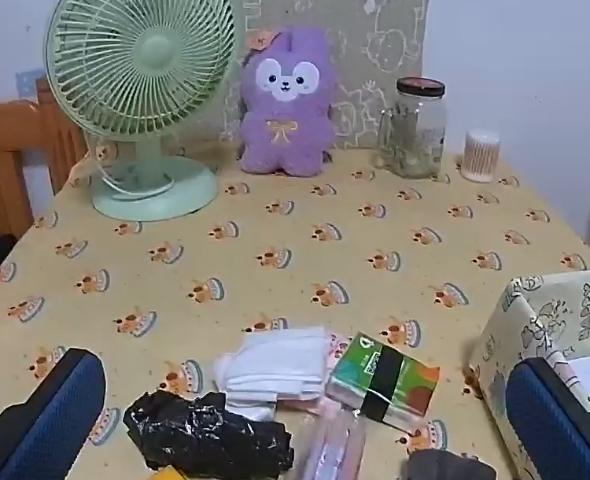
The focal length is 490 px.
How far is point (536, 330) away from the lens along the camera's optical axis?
0.268 meters

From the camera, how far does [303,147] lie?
27.28 inches

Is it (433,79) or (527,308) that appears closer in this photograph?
(527,308)

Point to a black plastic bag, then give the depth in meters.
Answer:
(209, 437), 0.275 meters

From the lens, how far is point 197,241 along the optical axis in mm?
566

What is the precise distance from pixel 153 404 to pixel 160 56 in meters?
0.349

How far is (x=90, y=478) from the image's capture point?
27.9 cm

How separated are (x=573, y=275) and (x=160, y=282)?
15.20 inches

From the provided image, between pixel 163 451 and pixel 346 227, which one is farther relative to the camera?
pixel 346 227

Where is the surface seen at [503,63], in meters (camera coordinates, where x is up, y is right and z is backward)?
(0.300, 0.358, -0.739)

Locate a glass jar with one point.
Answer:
(416, 130)

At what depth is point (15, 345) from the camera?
385 millimetres

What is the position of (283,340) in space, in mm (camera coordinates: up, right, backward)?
(-76, -9, -364)

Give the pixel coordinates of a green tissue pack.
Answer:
(381,382)

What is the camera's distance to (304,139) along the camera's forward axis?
0.689 metres

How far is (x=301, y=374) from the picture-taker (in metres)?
0.319

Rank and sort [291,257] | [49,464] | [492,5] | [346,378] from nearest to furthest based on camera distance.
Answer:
1. [49,464]
2. [346,378]
3. [291,257]
4. [492,5]

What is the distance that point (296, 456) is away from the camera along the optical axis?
0.303 meters

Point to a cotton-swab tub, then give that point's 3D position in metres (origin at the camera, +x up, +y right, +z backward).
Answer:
(483, 155), at (0.126, 0.286, -0.689)

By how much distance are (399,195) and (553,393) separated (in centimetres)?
61.4

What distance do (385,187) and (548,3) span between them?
0.451 meters

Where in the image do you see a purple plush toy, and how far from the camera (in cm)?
(286,102), 67.3 cm

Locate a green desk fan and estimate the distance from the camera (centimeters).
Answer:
(145,83), 47.0 centimeters
